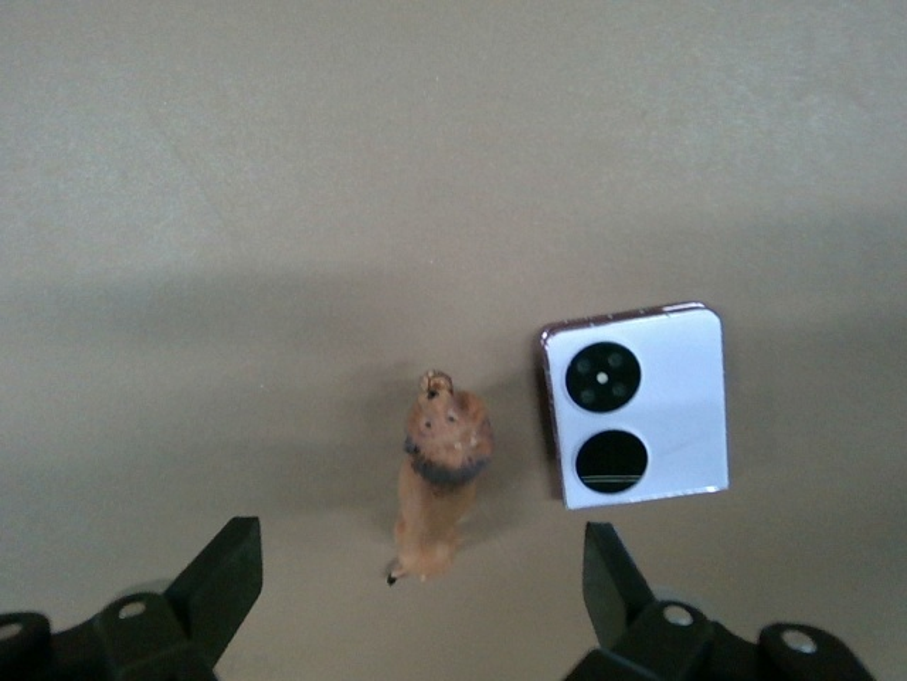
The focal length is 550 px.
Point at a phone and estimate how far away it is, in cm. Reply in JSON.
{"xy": [634, 379], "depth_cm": 22.9}
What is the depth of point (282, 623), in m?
0.29
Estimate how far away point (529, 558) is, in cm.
27.2
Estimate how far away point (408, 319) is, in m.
0.24
